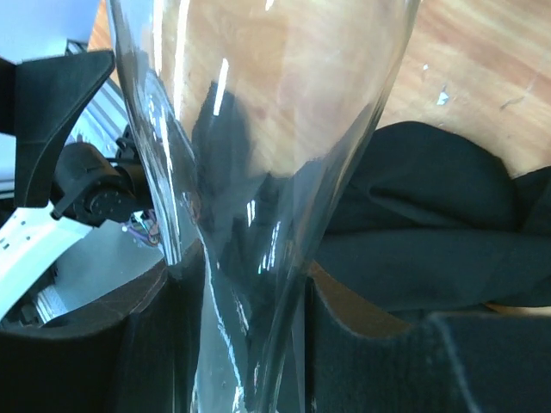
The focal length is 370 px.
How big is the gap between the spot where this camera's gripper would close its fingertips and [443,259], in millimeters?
180

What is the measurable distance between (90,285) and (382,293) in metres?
0.572

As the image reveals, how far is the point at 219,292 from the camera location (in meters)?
0.109

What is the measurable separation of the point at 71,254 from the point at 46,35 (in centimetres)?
38.6

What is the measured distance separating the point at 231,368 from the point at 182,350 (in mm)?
16

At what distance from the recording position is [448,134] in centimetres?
25.9

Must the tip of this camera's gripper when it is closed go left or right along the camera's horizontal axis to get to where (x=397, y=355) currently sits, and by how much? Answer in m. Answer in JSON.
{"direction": "right", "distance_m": 0.027}

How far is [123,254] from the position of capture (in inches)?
23.04

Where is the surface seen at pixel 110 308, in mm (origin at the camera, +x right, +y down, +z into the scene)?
(-36, 22, 79)

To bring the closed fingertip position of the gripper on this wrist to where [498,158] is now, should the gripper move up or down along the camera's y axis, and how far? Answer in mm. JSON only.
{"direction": "up", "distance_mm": 53}

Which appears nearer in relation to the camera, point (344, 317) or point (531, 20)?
point (344, 317)

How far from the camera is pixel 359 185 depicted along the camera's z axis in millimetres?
301

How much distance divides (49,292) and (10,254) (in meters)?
0.470

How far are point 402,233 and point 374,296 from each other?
0.053 m

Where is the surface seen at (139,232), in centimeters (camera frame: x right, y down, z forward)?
(-20.2, 3.9, 53.6)

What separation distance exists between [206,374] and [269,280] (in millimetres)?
37

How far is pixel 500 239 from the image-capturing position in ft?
0.820

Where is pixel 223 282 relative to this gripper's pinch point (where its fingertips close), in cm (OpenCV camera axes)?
(-0.1, 0.4, -4.0)

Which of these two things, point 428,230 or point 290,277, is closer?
point 290,277

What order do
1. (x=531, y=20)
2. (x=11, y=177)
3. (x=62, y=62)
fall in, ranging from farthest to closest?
(x=11, y=177)
(x=531, y=20)
(x=62, y=62)

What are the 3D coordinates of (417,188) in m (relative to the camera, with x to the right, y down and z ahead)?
(0.104, -0.013, 0.279)

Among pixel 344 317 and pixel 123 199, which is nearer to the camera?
pixel 344 317

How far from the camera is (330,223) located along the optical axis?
325 mm

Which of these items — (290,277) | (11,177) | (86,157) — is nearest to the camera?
(290,277)

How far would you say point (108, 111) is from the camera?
1.810 feet

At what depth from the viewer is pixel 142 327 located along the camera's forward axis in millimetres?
72

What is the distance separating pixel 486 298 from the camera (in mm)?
263
